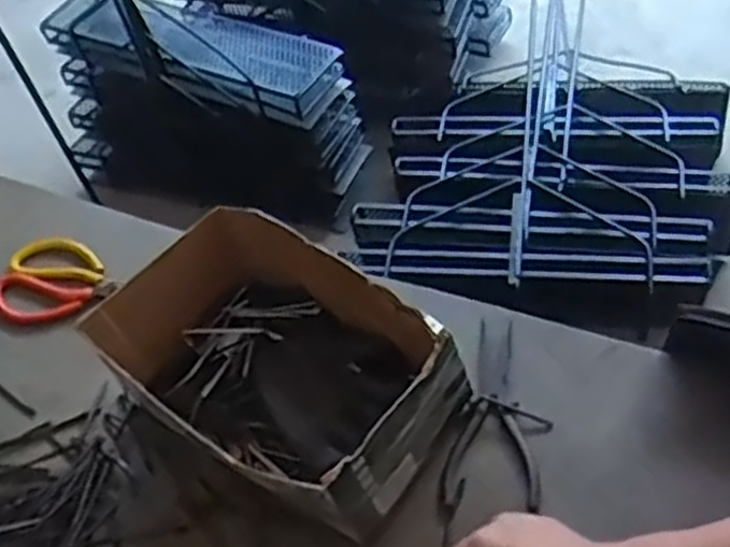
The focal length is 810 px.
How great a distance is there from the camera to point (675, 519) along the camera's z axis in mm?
638

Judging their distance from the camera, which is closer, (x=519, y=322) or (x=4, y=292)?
(x=519, y=322)

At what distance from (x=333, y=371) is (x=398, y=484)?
0.14m

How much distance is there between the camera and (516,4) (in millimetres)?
2081

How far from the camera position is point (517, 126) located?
154.9cm

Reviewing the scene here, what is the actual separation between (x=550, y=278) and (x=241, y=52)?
734 mm

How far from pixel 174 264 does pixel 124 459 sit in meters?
0.18

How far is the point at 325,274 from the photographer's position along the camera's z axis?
725mm

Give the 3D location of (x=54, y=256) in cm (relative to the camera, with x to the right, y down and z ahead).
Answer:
(-32.7, -1.9, 91.8)

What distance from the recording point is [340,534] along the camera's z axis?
66.7 centimetres

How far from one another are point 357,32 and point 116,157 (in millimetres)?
596

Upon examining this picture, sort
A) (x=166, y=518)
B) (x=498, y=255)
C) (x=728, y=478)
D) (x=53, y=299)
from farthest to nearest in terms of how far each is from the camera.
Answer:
(x=498, y=255), (x=53, y=299), (x=166, y=518), (x=728, y=478)

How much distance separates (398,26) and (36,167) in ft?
3.18

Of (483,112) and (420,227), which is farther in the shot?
(483,112)

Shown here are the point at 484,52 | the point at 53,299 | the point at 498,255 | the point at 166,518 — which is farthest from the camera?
the point at 484,52

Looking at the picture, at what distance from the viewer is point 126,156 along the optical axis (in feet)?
6.12

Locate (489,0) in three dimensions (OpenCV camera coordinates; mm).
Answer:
(310, -674, 1967)

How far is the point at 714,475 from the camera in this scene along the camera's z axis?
647mm

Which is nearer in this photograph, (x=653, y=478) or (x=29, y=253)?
(x=653, y=478)

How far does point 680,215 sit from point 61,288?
96.7 centimetres

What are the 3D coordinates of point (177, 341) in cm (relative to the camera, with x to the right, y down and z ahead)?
(-17.3, 6.4, 79.9)

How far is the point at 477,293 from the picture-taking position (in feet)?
4.38

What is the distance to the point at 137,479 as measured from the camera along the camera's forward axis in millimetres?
743
